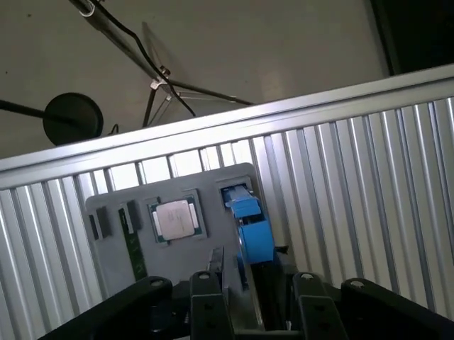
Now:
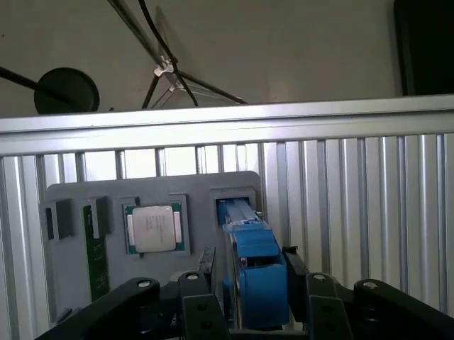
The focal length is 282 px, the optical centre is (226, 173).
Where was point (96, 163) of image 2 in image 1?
[121, 174]
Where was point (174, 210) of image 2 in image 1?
[189, 202]
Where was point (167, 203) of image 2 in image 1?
[182, 198]
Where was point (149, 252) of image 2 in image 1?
[174, 239]
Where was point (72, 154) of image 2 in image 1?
[101, 170]
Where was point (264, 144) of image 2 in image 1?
[254, 139]
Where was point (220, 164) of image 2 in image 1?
[220, 161]
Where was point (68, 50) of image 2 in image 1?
[67, 76]
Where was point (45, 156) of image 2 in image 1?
[80, 175]
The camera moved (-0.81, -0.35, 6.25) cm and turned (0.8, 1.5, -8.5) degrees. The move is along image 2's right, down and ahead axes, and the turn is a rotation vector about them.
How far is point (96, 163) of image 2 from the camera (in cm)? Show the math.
Same point in image 1: (121, 174)
Lens distortion: small
With the camera's turn undone = (121, 174) rotated by (-0.8, -1.5, 8.5) degrees = (113, 162)
Parallax in x = 113 - 96 = 17 px
Pixels from centre = 113 - 226 = -113 px
Depth = (focal length * move right - pixels from centre * move ahead) / parallax = (282 * (-0.81) - (-113) * 6.25) / 17 = (-228.42 - (-706.25)) / 17 = 477.83 / 17 = 28.1 cm
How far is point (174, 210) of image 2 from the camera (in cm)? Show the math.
Same point in image 1: (189, 202)
Lens distortion: small
With the camera's turn undone = (189, 202) rotated by (-0.8, -1.5, 8.5) degrees = (177, 200)
Parallax in y = 200 - 210 = -10 px
Pixels from centre = 200 - 173 = 27 px
Depth = (focal length * move down - pixels from centre * move ahead) / parallax = (282 * (-0.35) - 27 * 6.25) / (-10) = (-98.7 - 168.75) / (-10) = -267.45 / (-10) = 26.7 cm
